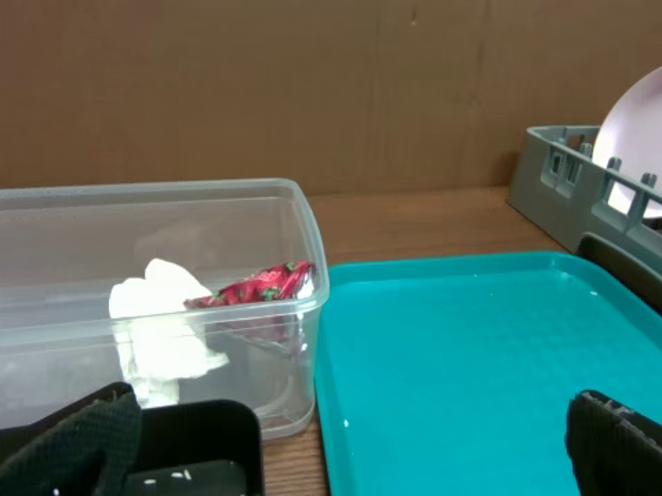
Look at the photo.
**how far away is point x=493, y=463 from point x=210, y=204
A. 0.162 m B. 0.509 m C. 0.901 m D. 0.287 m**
D

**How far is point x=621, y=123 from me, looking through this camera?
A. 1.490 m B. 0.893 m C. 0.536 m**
C

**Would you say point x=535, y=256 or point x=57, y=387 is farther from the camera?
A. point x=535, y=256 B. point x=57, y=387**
A

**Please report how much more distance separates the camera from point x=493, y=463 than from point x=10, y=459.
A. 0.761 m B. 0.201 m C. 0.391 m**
B

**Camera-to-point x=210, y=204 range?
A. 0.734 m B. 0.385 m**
B

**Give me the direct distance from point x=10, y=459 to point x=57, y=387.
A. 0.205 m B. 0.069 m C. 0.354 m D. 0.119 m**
A

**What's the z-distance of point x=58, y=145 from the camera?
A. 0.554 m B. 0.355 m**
A

